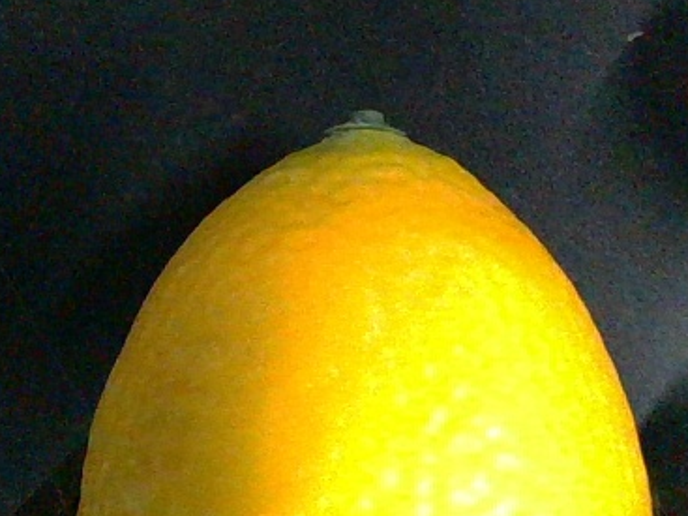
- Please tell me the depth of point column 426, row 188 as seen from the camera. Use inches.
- 2.9 inches.
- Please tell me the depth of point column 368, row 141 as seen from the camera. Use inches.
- 3.2 inches.
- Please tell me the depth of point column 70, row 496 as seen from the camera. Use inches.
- 3.1 inches.
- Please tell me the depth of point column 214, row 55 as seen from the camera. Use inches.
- 4.8 inches.
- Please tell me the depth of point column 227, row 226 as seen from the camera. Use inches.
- 2.9 inches.
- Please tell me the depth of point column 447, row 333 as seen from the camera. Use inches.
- 2.6 inches.
